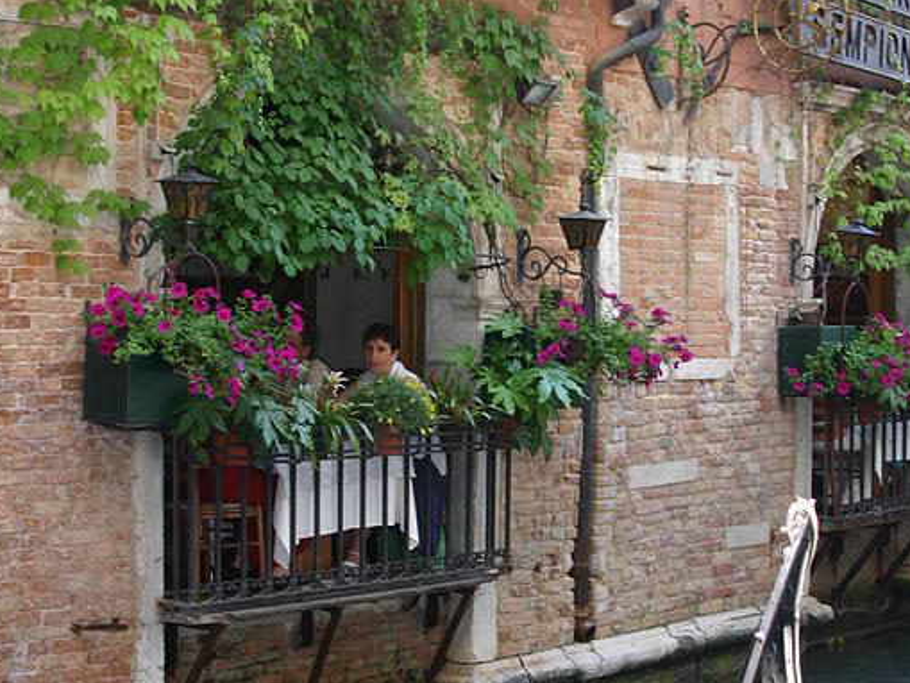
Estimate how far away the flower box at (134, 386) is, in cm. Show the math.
Edge pixels: (82, 386), (187, 386)
Real span ≈ 34.0 cm
Span in pixels = 187 − 82 = 105 px
Focal length ≈ 1840 px
Depth = focal length × real span / span in pixels = 1840 × 34.0 / 105 = 595.8 cm
